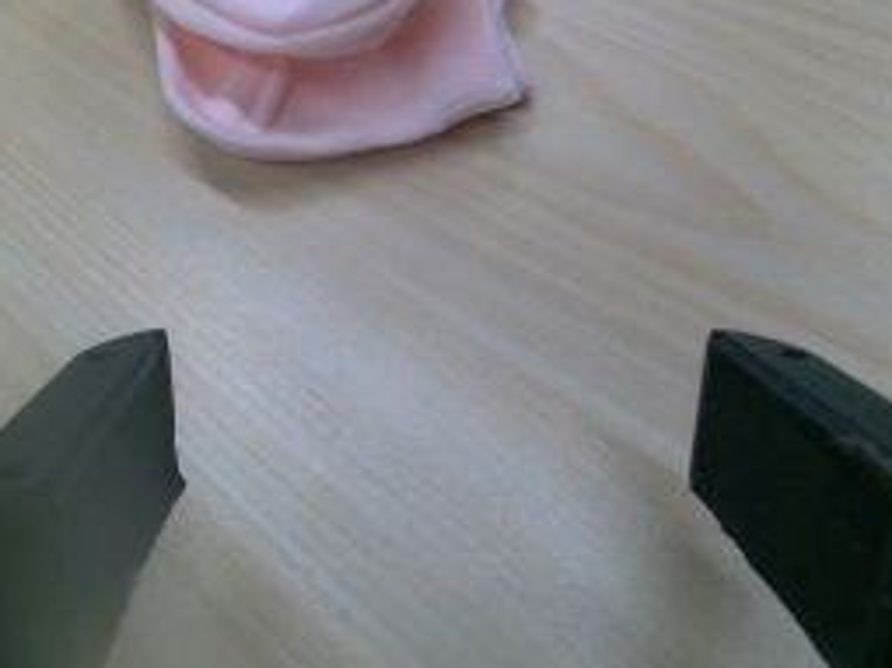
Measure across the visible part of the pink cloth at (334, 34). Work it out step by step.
Real size: about 7.6 cm
Endpoints: (155, 34), (508, 34)
Apparent size = 508 - 155 = 353 px
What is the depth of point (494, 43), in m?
0.159
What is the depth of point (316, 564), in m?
0.116
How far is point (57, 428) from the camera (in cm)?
7.2
